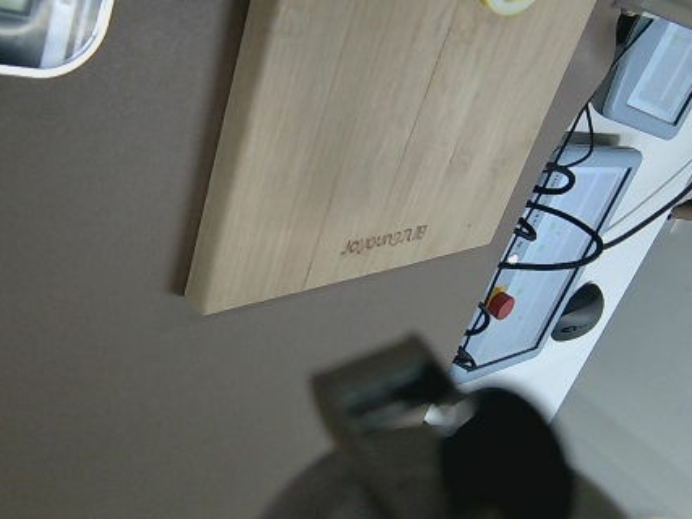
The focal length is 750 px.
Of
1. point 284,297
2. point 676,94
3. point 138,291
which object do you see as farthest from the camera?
point 676,94

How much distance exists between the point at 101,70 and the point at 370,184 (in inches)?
6.23

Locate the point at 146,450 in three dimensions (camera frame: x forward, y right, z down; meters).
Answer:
(0.410, -0.108, 0.104)

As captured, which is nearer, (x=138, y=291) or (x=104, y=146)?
(x=104, y=146)

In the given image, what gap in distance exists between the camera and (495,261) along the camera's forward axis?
579mm

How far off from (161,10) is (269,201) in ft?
0.333

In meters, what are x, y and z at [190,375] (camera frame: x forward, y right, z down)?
(0.399, -0.083, 0.062)

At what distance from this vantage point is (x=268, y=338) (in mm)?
429

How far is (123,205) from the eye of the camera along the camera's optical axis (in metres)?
0.306

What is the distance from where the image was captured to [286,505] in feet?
0.703

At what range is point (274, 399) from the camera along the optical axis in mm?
470

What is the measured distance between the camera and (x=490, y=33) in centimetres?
38.3

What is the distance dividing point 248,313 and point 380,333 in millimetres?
138

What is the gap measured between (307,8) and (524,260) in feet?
1.840

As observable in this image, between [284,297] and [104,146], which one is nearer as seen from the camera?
[104,146]

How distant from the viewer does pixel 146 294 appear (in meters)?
0.344

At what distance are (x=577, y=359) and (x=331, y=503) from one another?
113.0 centimetres

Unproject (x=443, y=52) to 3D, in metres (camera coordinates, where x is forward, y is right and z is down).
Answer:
(0.366, 0.048, -0.102)

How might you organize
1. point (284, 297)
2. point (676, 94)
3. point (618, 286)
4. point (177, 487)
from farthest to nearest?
1. point (618, 286)
2. point (676, 94)
3. point (177, 487)
4. point (284, 297)

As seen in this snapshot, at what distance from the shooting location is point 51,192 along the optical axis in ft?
0.918

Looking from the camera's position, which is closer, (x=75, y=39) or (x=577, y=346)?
(x=75, y=39)

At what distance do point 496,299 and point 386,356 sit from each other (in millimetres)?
596

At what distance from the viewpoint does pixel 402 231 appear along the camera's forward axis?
1.412 ft
